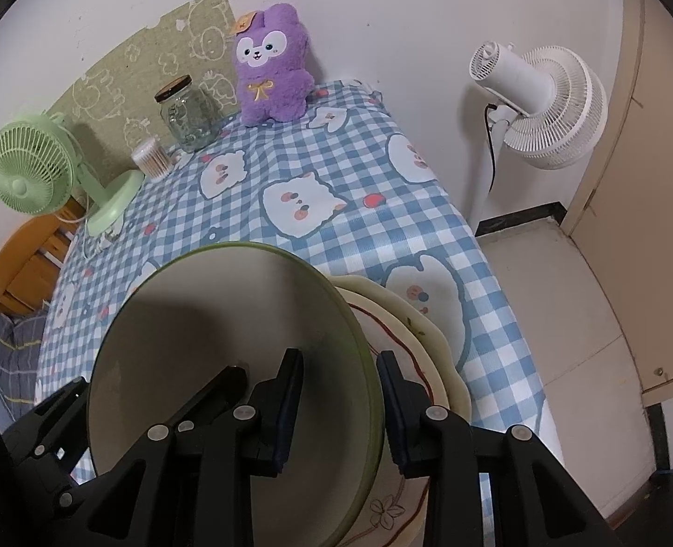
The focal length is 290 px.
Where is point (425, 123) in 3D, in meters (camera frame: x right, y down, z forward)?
(0.215, -0.366, 0.606)

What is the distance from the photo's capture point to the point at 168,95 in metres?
0.344

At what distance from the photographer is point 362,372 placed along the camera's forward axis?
7.8 cm

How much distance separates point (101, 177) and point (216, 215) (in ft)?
1.556

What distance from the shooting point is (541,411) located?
0.150 metres

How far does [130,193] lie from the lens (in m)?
0.436

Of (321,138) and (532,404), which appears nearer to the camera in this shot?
(532,404)

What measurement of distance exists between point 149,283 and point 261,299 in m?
0.053

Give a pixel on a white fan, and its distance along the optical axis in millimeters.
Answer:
(544,102), 354 millimeters

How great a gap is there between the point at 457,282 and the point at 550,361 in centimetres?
88.6

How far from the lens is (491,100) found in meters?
0.556

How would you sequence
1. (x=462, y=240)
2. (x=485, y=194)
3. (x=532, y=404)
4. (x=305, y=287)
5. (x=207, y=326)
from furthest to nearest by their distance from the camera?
1. (x=485, y=194)
2. (x=462, y=240)
3. (x=532, y=404)
4. (x=207, y=326)
5. (x=305, y=287)

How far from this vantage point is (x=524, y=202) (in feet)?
3.123

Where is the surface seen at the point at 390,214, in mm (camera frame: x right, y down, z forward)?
(52, -57, 269)

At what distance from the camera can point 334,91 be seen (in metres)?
0.452

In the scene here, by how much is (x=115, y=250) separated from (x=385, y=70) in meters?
0.609

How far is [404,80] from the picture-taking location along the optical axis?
507 mm

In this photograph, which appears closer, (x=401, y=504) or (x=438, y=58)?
(x=401, y=504)
